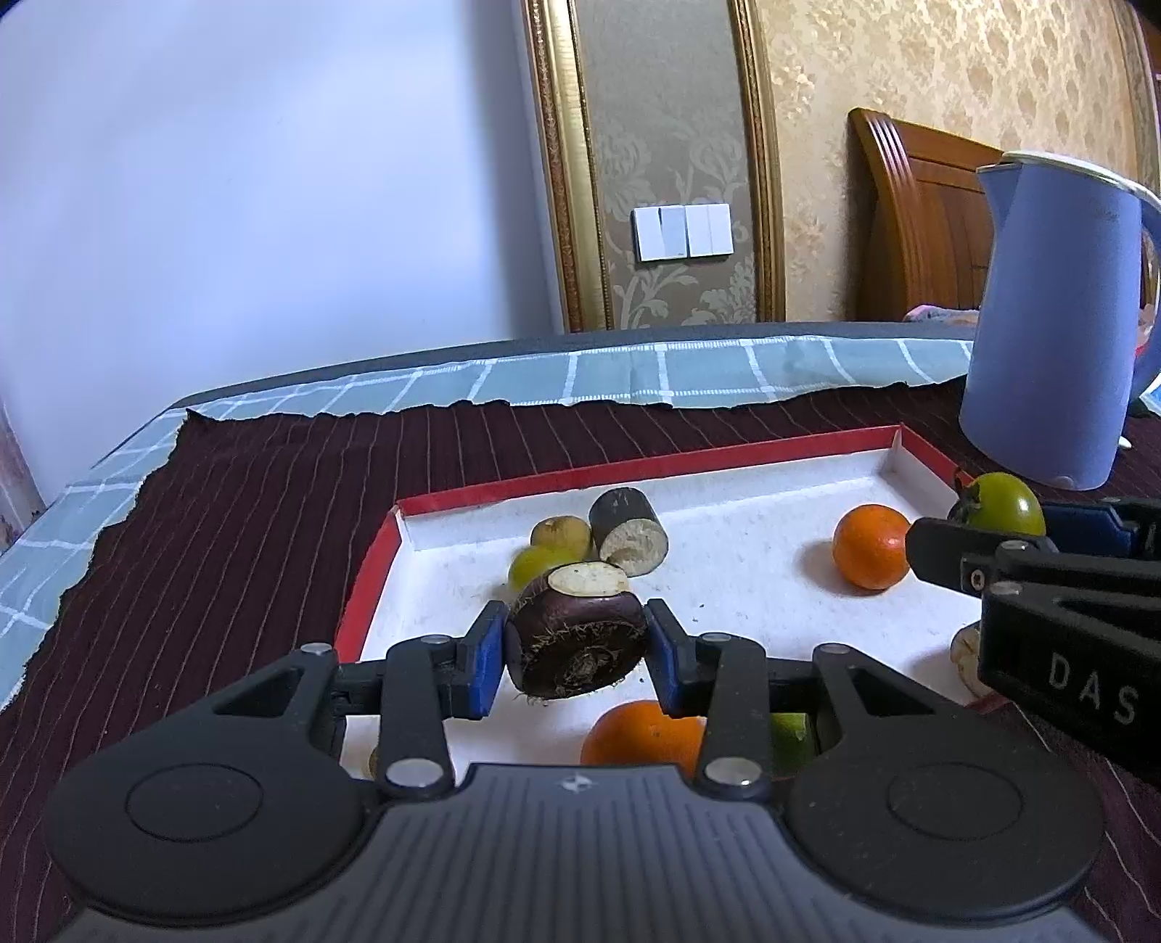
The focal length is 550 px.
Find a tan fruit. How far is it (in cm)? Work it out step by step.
Pixel: (561, 534)
Edges: (537, 523), (591, 547)
Size in pixels = √((591 - 537)² + (547 - 523)²) = 59 px
Physical size ≈ 2.9 cm
Distance = focal length × physical size / size in pixels = 550 × 2.9 / 59 = 27.0 cm
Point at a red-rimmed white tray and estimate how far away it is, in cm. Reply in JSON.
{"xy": [726, 454], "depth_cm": 29.4}
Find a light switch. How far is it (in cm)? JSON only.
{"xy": [676, 234], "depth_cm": 79.8}
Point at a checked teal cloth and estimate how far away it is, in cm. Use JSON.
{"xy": [654, 378], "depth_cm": 48.8}
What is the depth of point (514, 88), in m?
0.710
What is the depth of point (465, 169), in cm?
76.6
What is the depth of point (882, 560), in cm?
21.4
